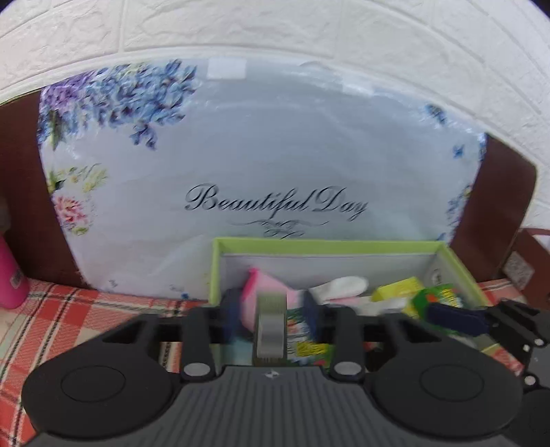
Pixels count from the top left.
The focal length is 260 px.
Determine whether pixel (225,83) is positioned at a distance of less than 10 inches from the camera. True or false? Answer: True.
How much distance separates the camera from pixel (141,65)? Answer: Somewhere near 157 millimetres.
